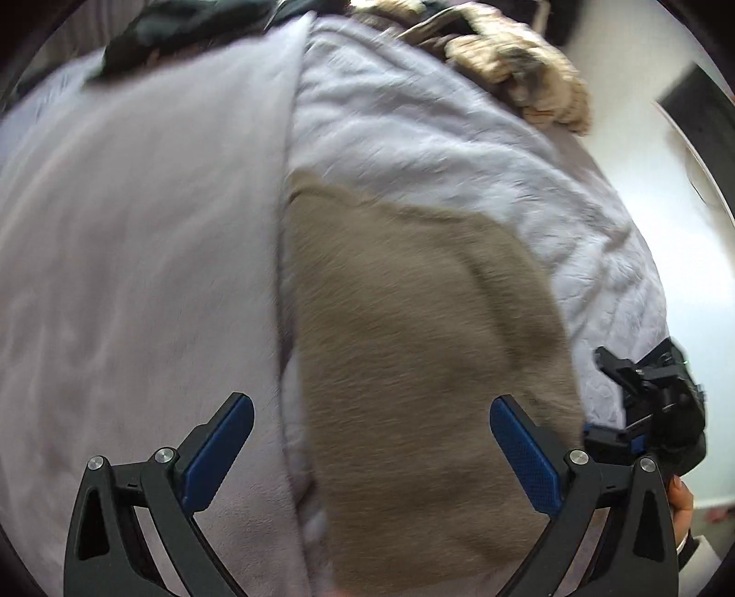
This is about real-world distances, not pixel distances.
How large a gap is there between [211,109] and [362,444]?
1.155ft

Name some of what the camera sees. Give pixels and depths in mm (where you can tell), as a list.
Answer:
- pale lilac bedspread (137, 275): 153 mm
- floor (689, 220)
- tan fleece garment (413, 348): 160 mm
- dark garment (183, 27)

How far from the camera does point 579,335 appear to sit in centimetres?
25.6

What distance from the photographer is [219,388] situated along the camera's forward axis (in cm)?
15.2

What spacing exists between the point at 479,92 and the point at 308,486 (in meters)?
0.586

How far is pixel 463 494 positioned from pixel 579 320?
244 millimetres

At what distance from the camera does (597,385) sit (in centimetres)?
24.2

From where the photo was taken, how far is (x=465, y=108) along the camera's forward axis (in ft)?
1.005

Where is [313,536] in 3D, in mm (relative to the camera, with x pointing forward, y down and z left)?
(133, 142, 36)

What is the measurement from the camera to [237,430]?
9.0cm

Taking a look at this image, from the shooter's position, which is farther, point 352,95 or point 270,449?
point 352,95

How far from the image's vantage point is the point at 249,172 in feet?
0.680

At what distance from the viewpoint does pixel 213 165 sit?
20.0 centimetres

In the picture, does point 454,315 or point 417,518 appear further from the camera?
point 454,315

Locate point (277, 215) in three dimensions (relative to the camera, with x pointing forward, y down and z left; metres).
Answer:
(0.199, -0.073, 0.071)

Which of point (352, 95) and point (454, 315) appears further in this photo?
point (352, 95)

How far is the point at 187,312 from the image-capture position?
160mm

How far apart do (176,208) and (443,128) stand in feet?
1.038
